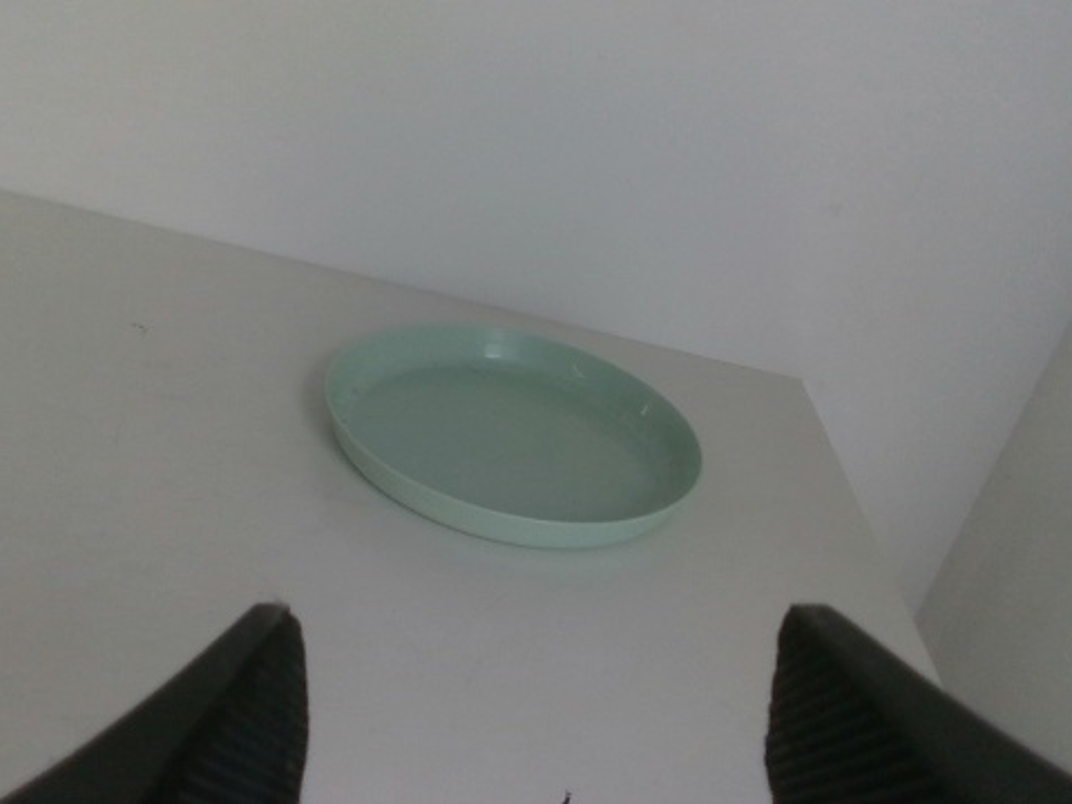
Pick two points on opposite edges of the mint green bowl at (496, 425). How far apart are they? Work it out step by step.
True size ≈ 18.1 cm
Edge pixels: (326, 386), (692, 486)
Size in the image = sqrt((692 - 326)^2 + (486 - 386)^2) = 379 px
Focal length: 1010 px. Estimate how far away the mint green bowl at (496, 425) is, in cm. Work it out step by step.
Depth = focal length * true size / size in the image = 1010 * 18.1 / 379 = 48.2 cm
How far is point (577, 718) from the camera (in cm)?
34.3
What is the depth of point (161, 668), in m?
0.32
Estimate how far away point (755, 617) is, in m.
0.42
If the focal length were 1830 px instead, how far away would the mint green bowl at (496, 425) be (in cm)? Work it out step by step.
Depth = focal length * true size / size in the image = 1830 * 18.1 / 379 = 87.4 cm
